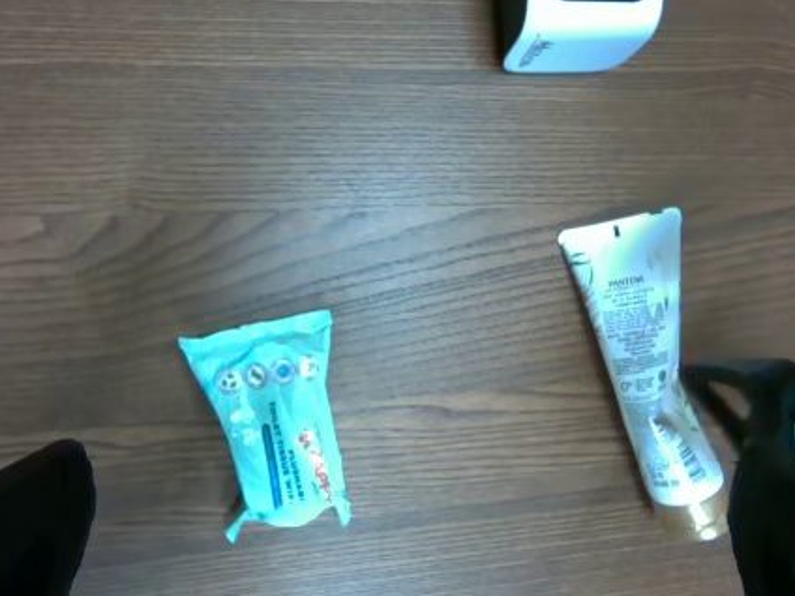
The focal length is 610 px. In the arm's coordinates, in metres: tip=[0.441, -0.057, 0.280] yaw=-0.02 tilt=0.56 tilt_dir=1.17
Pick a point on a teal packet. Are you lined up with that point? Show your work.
Teal packet: at (259, 362)
Spot straight below the gripper: (296, 343)
Error right in the image ≈ -0.021 m
Error up in the image ≈ -0.010 m
Image right, in the arm's axes = (cos(yaw), sin(yaw)) = (cos(-0.02), sin(-0.02)) = (1.000, -0.020)
Image up, in the arm's axes = (-sin(yaw), cos(yaw)) = (0.020, 1.000)
Move = error right * image right + error up * image up = -0.021 * (1.000, -0.020) + (-0.010) * (0.020, 1.000) = (-0.021, -0.010) m
New position = tip + move = (0.441, -0.057) + (-0.021, -0.010) = (0.420, -0.067) m
Length of the move = sqrt((-0.021)^2 + (-0.010)^2) = 0.023 m
Lined up (within 0.02 m)? 0.023 >= 0.02, so no
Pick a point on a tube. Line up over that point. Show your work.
Tube: at (621, 252)
Spot straight below the gripper: (296, 343)
Error right in the image ≈ 0.218 m
Error up in the image ≈ 0.060 m
Image right, in the arm's axes = (cos(yaw), sin(yaw)) = (cos(-0.02), sin(-0.02)) = (1.000, -0.020)
Image up, in the arm's axes = (-sin(yaw), cos(yaw)) = (0.020, 1.000)
Move = error right * image right + error up * image up = 0.218 * (1.000, -0.020) + 0.060 * (0.020, 1.000) = (0.219, 0.056) m
New position = tip + move = (0.441, -0.057) + (0.219, 0.056) = (0.660, -0.001) m
Length of the move = sqrt(0.219^2 + 0.056^2) = 0.226 m
Lined up to begin with (within 0.02 m)? 0.226 >= 0.02, so no
